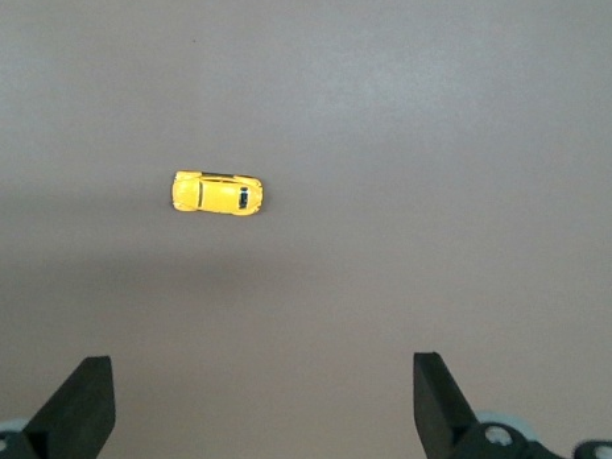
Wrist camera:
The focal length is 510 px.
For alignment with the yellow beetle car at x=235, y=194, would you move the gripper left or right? left
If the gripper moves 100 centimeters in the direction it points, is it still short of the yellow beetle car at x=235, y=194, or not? No.
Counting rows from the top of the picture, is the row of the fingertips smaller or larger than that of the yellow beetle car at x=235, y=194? Larger.
